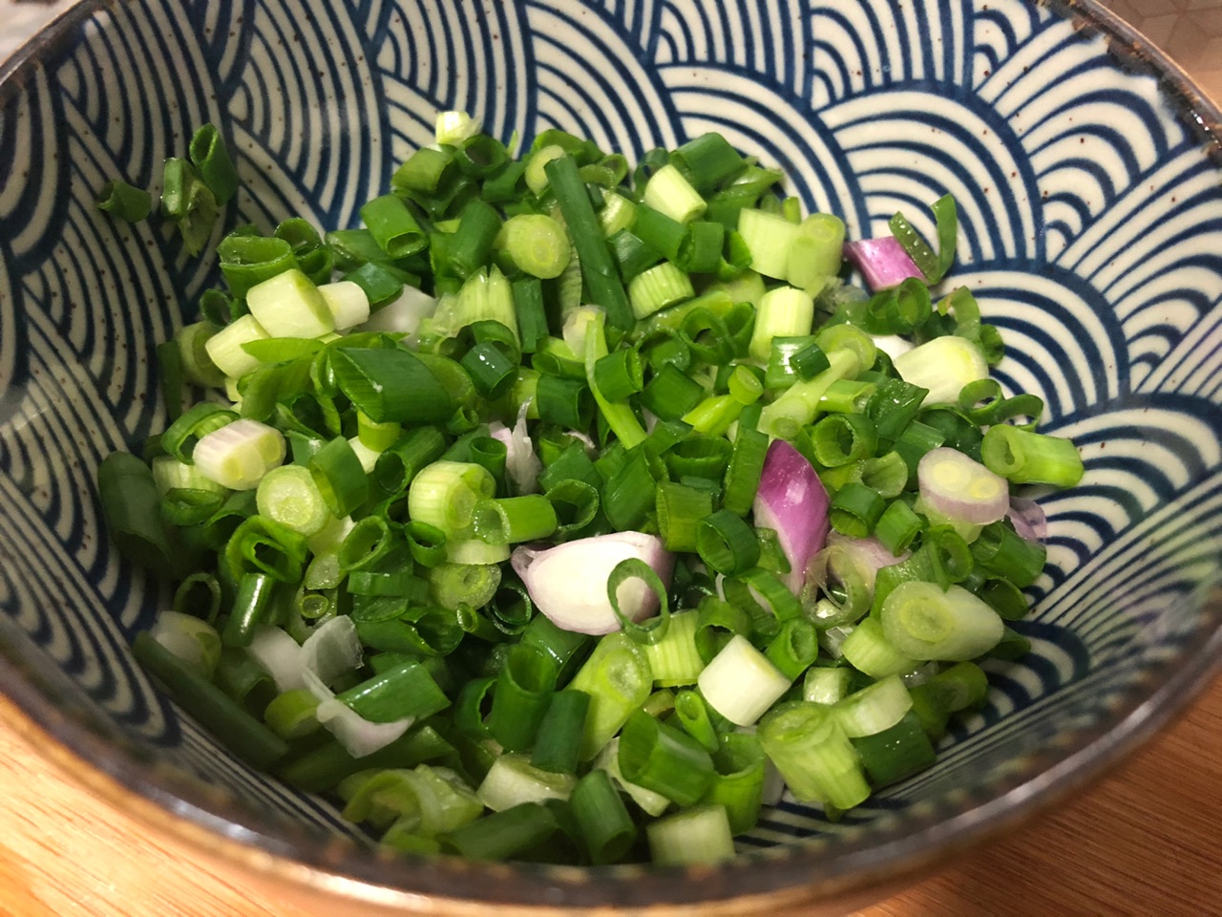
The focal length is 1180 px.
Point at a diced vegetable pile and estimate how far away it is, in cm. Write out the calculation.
Pixel: (576, 501)
Opposite edges: (99, 472), (1038, 531)
Apparent span = √((1038 − 99)² + (531 − 472)²) = 941 px
Real span ≈ 11.9 cm
Depth = focal length × real span / apparent span = 1180 × 11.9 / 941 = 14.9 cm
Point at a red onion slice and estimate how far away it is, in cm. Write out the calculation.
Pixel: (587, 580)
Opposite edges: (526, 586), (672, 571)
Apparent span = √((672 − 526)² + (586 − 571)²) = 147 px
Real span ≈ 1.8 cm
Depth = focal length × real span / apparent span = 1180 × 1.8 / 147 = 14.4 cm
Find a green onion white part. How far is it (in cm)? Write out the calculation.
Pixel: (522, 784)
Opposite edges: (479, 785), (576, 782)
Apparent span = √((576 − 479)² + (785 − 782)²) = 97 px
Real span ≈ 1.1 cm
Depth = focal length × real span / apparent span = 1180 × 1.1 / 97 = 13.4 cm
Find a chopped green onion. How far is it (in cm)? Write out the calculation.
Pixel: (588, 241)
Opposite edges: (557, 160), (624, 329)
Apparent span = √((624 − 557)² + (329 − 160)²) = 182 px
Real span ≈ 2.6 cm
Depth = focal length × real span / apparent span = 1180 × 2.6 / 182 = 16.9 cm
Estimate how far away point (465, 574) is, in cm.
14.7
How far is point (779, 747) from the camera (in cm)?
13.4
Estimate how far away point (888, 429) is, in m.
0.154
